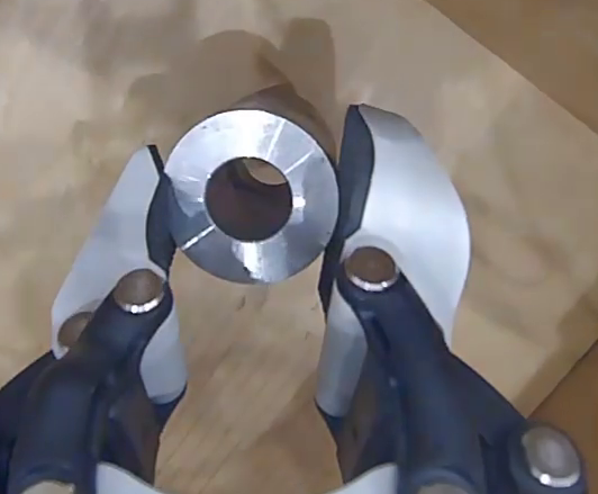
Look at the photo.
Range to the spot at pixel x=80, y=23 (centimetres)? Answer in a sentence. From the viewpoint of this photo, the spot at pixel x=80, y=23 is 15.6 centimetres away.
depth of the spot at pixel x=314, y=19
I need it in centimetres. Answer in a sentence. The range from the camera to the spot at pixel x=314, y=19 is 16.4 centimetres.
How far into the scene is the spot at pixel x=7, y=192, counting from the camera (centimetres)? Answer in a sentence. The spot at pixel x=7, y=192 is at a depth of 17.8 centimetres.
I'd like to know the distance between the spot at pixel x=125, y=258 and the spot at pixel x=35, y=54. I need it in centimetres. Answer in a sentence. distance from the spot at pixel x=125, y=258 to the spot at pixel x=35, y=54 is roughly 10.0 centimetres
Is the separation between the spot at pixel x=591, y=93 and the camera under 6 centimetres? Nope
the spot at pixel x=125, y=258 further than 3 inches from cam Yep
